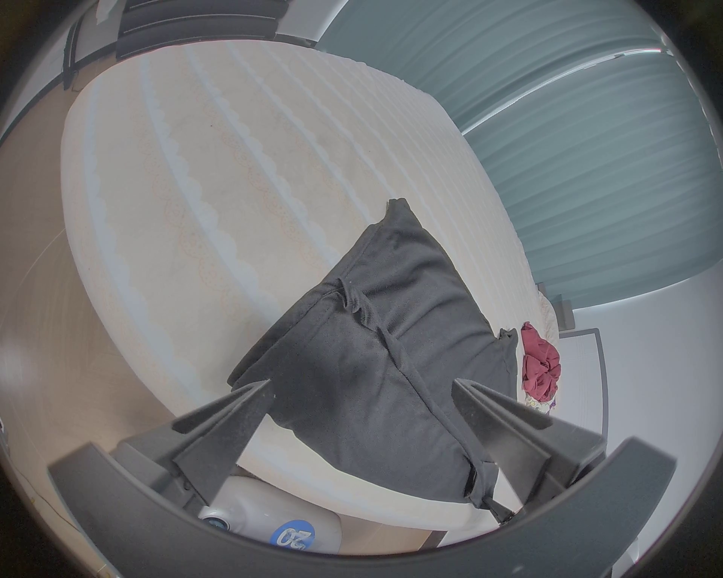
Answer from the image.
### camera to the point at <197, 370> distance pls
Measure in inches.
4.0

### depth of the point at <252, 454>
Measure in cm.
10.7

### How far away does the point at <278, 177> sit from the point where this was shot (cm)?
16.9

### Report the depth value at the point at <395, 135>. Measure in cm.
34.3

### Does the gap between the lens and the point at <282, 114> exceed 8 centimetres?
yes

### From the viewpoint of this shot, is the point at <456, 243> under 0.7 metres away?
yes

